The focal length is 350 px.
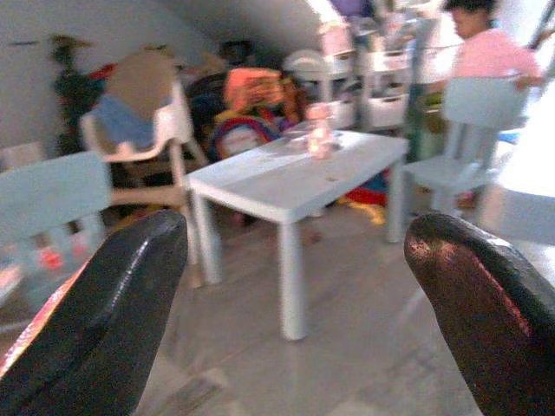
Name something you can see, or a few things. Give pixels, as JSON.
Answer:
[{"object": "small table", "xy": [295, 173]}]

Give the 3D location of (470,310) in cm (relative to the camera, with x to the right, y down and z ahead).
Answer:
(4.0, 2.2, 7.4)

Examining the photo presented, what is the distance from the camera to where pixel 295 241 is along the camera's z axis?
3.143ft

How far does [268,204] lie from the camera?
3.113 ft

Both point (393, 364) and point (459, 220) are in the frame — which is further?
point (393, 364)

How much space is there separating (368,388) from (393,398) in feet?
0.205

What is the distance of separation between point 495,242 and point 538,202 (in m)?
0.353

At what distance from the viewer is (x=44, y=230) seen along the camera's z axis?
98.5cm

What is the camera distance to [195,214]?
1.196m

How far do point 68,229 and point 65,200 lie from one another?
10.4cm

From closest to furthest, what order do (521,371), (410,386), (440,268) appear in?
1. (521,371)
2. (440,268)
3. (410,386)

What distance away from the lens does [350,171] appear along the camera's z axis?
1088 millimetres

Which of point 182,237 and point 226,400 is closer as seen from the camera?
point 182,237

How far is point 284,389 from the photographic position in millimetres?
948

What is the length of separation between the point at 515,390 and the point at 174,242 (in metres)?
0.078

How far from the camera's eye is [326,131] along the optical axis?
1173 millimetres

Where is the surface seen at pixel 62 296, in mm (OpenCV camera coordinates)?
(-39, 16, 62)

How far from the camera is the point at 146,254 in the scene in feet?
0.241
